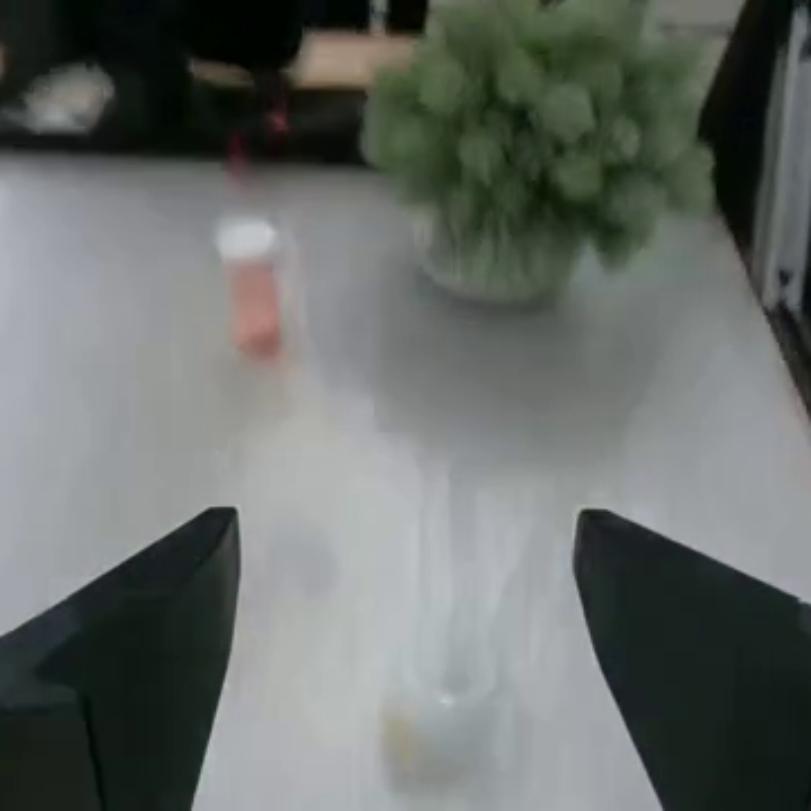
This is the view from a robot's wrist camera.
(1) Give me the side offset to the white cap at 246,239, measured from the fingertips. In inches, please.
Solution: left: 2.1 in
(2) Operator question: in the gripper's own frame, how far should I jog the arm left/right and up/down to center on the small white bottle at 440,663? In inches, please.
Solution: right: 1.0 in; down: 4.8 in
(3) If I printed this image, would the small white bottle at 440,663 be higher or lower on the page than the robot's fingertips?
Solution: lower
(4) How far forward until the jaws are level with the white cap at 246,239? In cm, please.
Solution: approximately 23.2 cm
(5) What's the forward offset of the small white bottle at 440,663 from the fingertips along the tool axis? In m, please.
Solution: approximately 0.123 m
